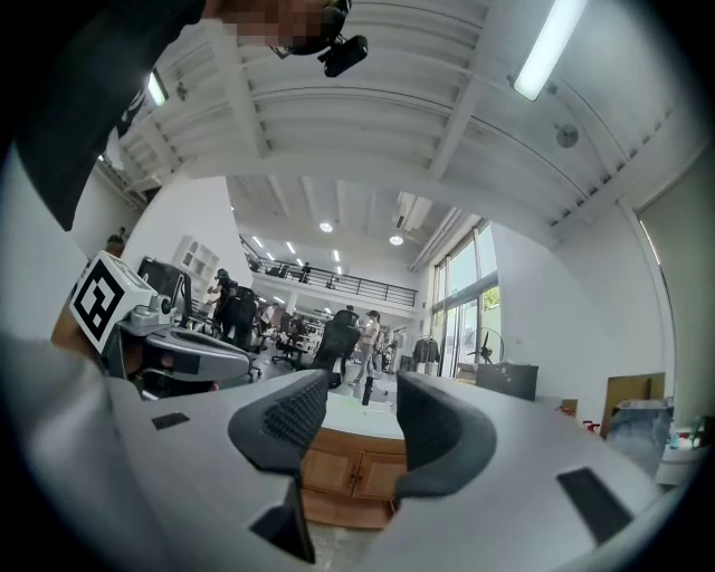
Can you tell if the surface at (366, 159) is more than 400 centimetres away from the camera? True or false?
false
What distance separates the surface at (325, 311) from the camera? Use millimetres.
approx. 7674 millimetres
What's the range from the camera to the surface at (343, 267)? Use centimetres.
approx. 794.2 centimetres
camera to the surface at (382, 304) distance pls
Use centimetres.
approx. 769.1 centimetres
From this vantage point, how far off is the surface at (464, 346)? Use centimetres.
approx. 404.7 centimetres
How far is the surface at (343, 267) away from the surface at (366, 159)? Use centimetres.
approx. 639.8 centimetres
